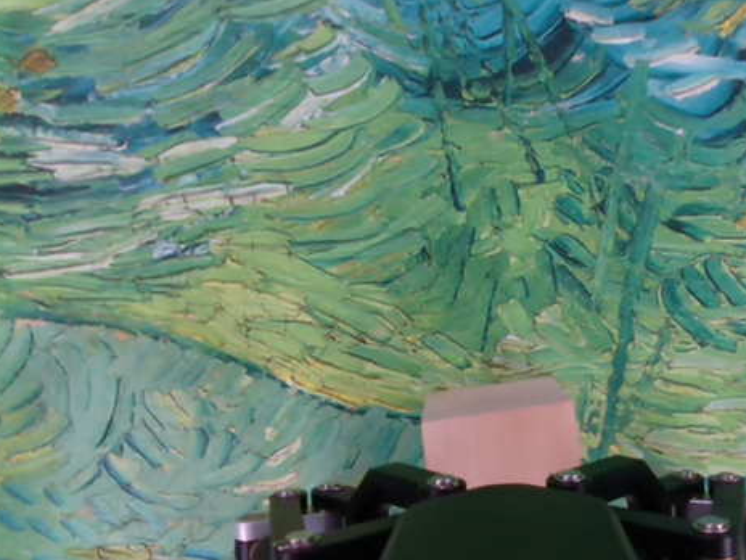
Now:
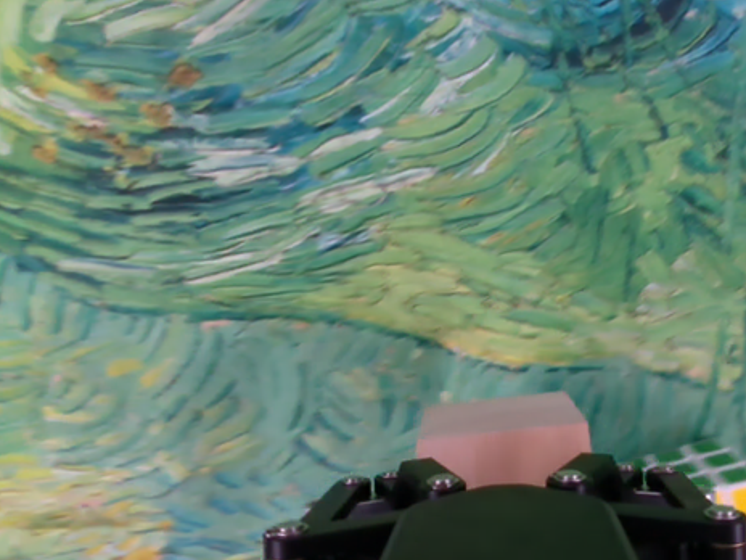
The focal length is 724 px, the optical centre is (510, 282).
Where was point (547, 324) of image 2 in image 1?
[394, 365]
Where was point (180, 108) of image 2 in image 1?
[29, 95]
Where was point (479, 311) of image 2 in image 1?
[321, 343]
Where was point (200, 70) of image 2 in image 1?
[55, 58]
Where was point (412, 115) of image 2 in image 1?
[272, 127]
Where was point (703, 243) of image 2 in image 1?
[571, 298]
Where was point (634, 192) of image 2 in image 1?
[502, 235]
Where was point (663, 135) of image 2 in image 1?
[538, 179]
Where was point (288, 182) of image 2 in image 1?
[130, 183]
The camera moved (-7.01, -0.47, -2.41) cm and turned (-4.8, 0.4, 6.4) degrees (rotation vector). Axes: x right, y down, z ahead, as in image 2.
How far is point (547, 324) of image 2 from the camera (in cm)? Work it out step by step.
Match in image 1: (394, 365)
Lens distortion: small
With the camera's turn undone = (394, 365) rotated by (4.8, -0.4, -6.4) degrees = (396, 317)
Shift in x = 396 - 547 = -151 px
Pixels from centre = 396 - 510 = -114 px
Depth = (focal length * move right - pixels from centre * move ahead) / shift = (724 * (-7.01) - (-114) * (-2.41)) / (-151) = (-5075.24 - 274.74) / (-151) = -5349.98 / (-151) = 35.4 cm
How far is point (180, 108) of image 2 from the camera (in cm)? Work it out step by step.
Match in image 1: (29, 95)
Lens distortion: small
With the camera's turn undone = (29, 95) rotated by (4.8, -0.4, -6.4) degrees = (-11, 85)
Shift in x = -11 - 180 = -191 px
Pixels from centre = -11 - 510 = -521 px
Depth = (focal length * move right - pixels from centre * move ahead) / shift = (724 * (-7.01) - (-521) * (-2.41)) / (-191) = (-5075.24 - 1255.61) / (-191) = -6330.85 / (-191) = 33.1 cm
